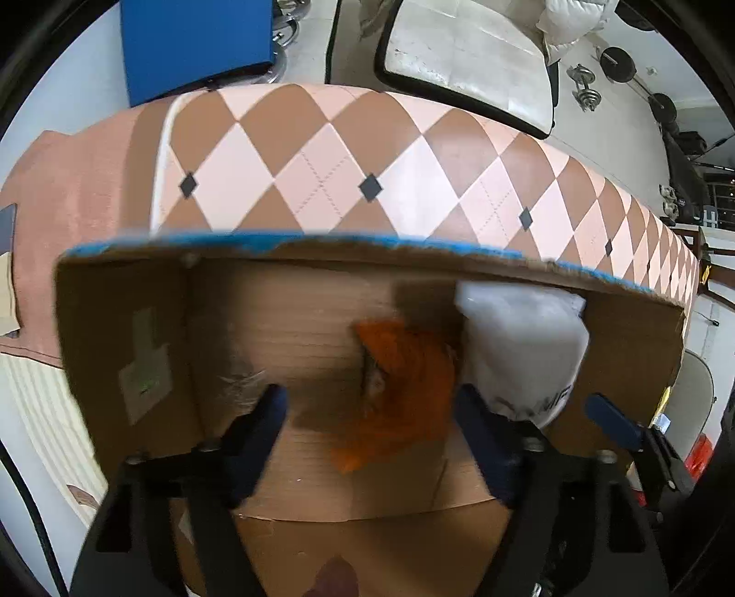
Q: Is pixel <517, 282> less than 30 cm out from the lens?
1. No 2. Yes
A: 2.
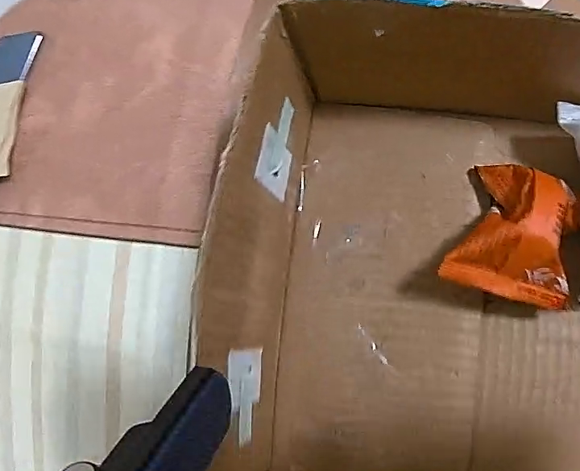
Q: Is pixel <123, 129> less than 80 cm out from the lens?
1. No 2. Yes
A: 2.
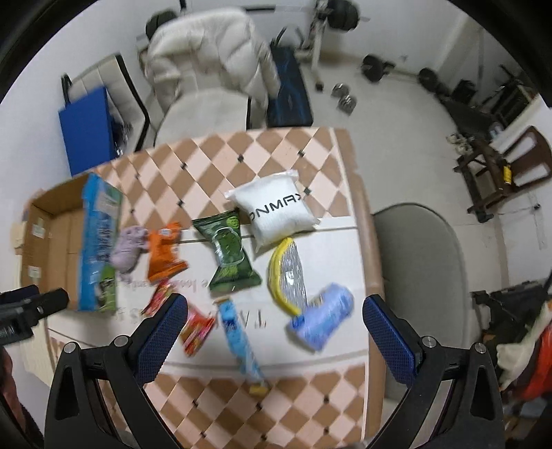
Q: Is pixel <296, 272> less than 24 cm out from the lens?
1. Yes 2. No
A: 2.
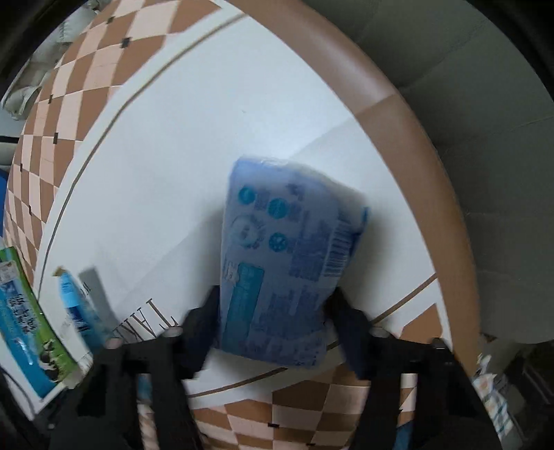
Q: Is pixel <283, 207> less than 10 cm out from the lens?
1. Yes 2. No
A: 1.
